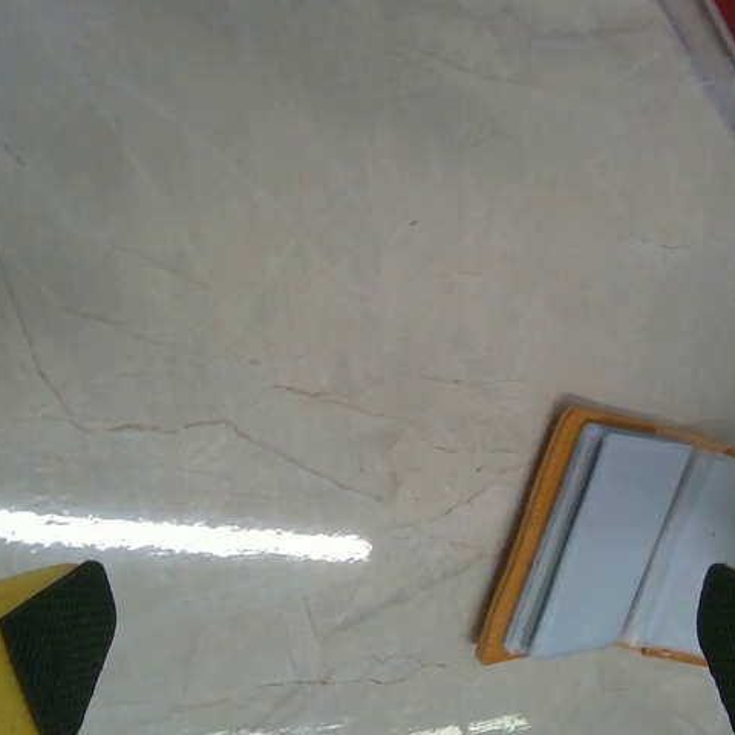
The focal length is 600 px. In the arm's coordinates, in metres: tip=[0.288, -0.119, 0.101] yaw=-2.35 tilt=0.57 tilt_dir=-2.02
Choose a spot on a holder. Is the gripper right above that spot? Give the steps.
Holder: pixel (654, 553)
Spot straight below the gripper: (241, 426)
Error right in the picture: about 0.170 m
Error up in the picture: about -0.089 m
Picture right, in the arm's axes = (cos(yaw), sin(yaw)) = (cos(-2.35), sin(-2.35)) = (-0.703, -0.711)
Picture up, in the arm's axes = (-sin(yaw), cos(yaw)) = (0.711, -0.703)
Move = error right * picture right + error up * picture up = 0.170 * (-0.703, -0.711) + (-0.089) * (0.711, -0.703) = (-0.183, -0.058) m
Goal = tip + move = (0.288, -0.119) + (-0.183, -0.058) = (0.105, -0.177) m
Length of the move = sqrt((-0.183)^2 + (-0.058)^2) = 0.192 m
Lined up (within 0.02 m)? 0.192 >= 0.02, so no
